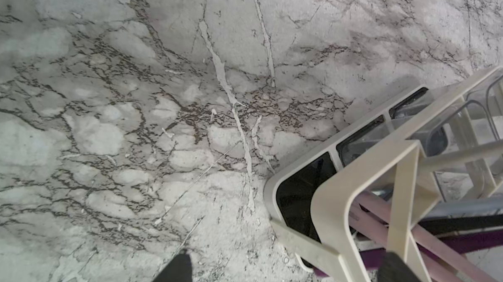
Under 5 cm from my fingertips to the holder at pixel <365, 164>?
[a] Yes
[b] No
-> b
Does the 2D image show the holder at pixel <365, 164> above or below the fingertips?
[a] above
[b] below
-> a
